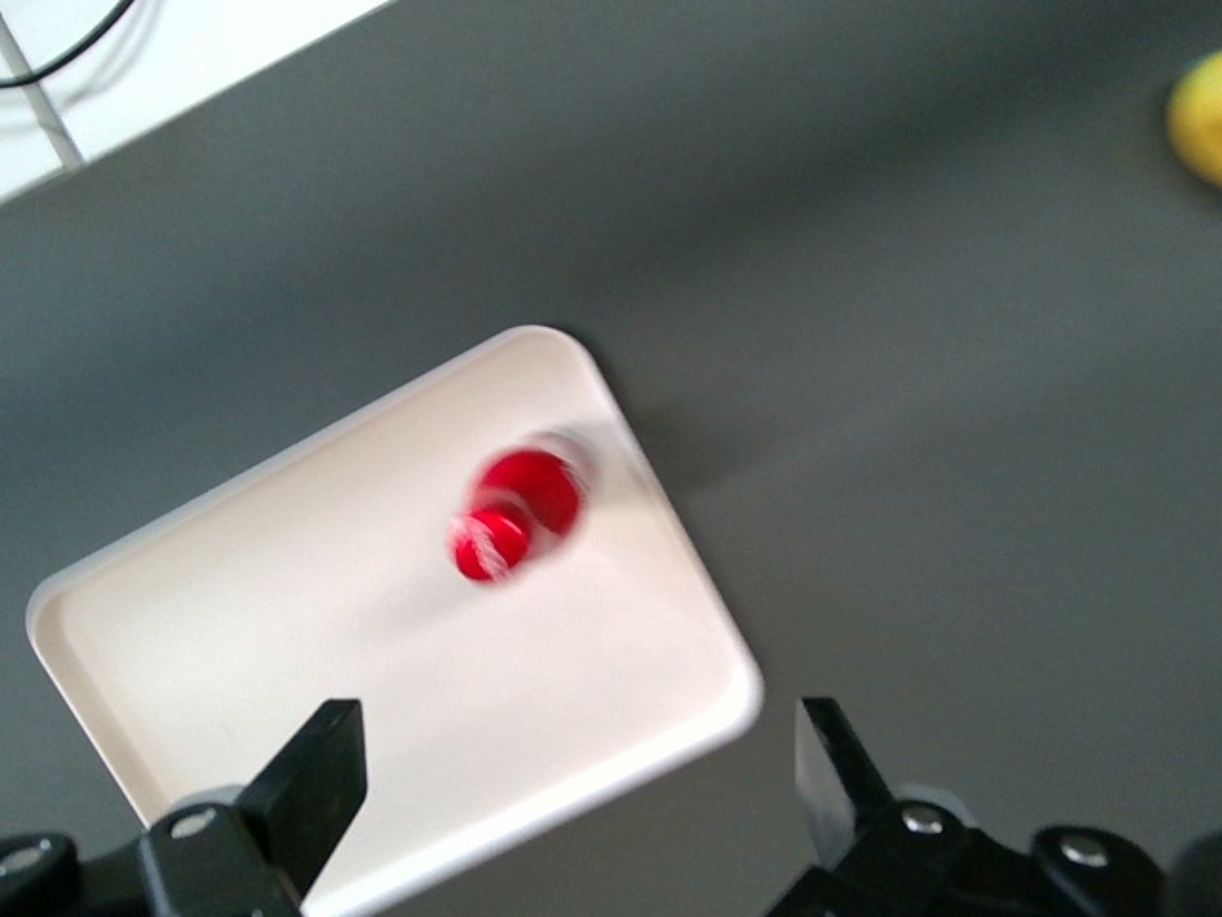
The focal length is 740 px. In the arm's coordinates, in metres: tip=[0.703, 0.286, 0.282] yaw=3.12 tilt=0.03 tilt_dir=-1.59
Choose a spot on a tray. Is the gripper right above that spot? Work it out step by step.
Tray: pixel (249, 648)
Where the gripper would land: (605, 507)
Error right in the picture ≈ -0.214 m
Error up in the picture ≈ -0.082 m
Picture right, in the arm's axes = (cos(yaw), sin(yaw)) = (cos(3.12), sin(3.12)) = (-1.000, 0.022)
Picture up, in the arm's axes = (-sin(yaw), cos(yaw)) = (-0.022, -1.000)
Move = error right * picture right + error up * picture up = -0.214 * (-1.000, 0.022) + (-0.082) * (-0.022, -1.000) = (0.216, 0.077) m
New position = tip + move = (0.703, 0.286) + (0.216, 0.077) = (0.919, 0.363) m
Length of the move = sqrt(0.216^2 + 0.077^2) = 0.229 m
Lined up (within 0.02 m)? 0.229 >= 0.02, so no
